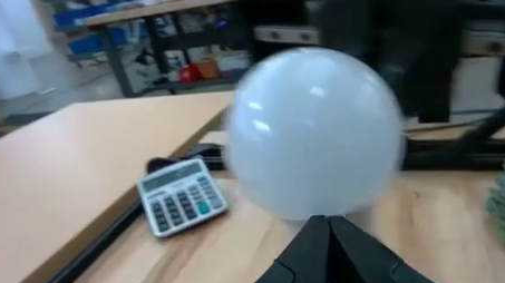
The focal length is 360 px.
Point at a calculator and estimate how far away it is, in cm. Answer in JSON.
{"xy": [178, 192], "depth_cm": 62.0}
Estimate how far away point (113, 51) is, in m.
2.835
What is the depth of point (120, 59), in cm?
289.9
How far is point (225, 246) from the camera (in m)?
0.510
